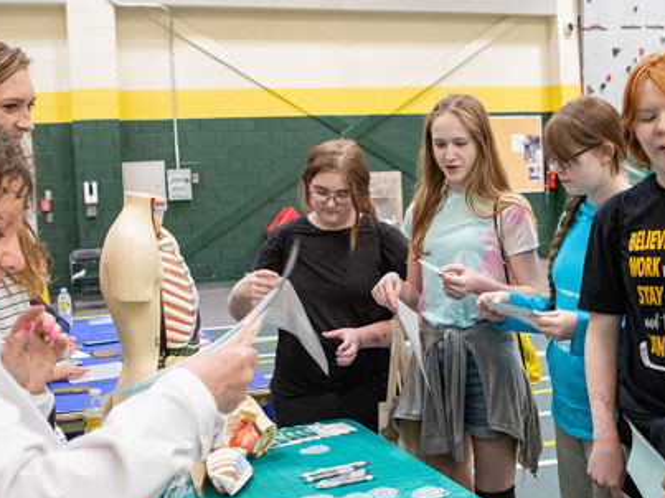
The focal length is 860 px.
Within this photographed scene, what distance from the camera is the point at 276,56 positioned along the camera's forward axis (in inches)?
380

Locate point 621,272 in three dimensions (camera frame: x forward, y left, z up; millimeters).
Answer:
(1913, -649, -54)

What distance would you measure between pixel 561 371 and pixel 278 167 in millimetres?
7653

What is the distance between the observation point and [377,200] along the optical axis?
33.5 ft

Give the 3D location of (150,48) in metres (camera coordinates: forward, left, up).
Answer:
(9.23, 1.91, 2.11)

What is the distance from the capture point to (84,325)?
5456 millimetres

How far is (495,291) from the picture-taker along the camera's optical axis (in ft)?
8.44

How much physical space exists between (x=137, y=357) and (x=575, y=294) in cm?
118

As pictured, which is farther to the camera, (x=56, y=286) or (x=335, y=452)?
(x=56, y=286)

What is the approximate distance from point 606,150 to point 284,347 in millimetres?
1177

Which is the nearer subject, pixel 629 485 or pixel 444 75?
pixel 629 485

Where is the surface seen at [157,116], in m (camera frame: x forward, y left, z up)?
(9.33, 1.87, 1.42)

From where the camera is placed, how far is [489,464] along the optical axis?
263 cm

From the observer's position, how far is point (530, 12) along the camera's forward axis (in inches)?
406

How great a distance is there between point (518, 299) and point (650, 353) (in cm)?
62

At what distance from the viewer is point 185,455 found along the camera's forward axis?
3.06ft

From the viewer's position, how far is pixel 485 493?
8.72 ft

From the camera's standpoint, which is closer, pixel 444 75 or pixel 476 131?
pixel 476 131

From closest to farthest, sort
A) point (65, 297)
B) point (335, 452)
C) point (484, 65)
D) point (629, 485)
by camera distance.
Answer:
point (629, 485)
point (335, 452)
point (65, 297)
point (484, 65)

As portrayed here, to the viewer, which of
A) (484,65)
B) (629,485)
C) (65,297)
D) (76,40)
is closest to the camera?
(629,485)

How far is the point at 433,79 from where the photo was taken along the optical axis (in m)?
10.2

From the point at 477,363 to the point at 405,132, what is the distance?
783 centimetres

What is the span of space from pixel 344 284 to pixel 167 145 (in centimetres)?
697
